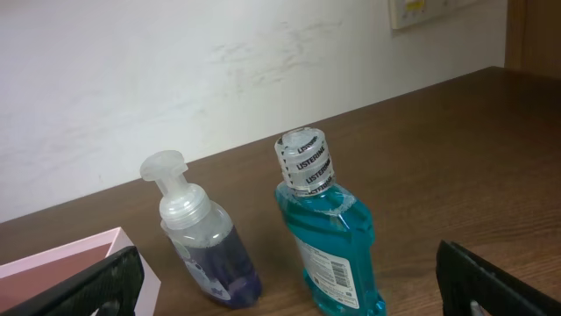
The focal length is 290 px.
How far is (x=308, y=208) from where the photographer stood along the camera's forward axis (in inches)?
6.83

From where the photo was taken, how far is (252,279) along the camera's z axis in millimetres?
275

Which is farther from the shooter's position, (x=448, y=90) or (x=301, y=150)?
(x=448, y=90)

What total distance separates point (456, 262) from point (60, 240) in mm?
607

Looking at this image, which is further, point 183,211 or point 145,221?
point 145,221

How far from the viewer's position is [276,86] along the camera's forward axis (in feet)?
1.926

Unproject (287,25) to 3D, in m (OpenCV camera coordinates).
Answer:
(0.019, -0.249, 0.537)

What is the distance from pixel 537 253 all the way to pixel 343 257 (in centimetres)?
20.2

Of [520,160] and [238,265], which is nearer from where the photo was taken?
[238,265]

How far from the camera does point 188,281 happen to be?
331mm

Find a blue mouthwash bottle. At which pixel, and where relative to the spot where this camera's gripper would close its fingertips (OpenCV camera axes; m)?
(329, 237), offset (0.032, 0.014, 0.080)

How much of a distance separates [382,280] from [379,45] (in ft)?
1.561

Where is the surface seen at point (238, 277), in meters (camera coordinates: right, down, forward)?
(-0.036, 0.111, 0.260)

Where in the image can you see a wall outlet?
(421, 9)

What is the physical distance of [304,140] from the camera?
167 millimetres

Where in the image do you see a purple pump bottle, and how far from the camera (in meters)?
(206,241), 0.234 meters

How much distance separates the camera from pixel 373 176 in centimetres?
40.7

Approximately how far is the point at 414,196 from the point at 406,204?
0.018 m

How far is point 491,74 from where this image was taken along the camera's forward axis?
0.604 m

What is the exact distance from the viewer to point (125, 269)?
0.079 meters
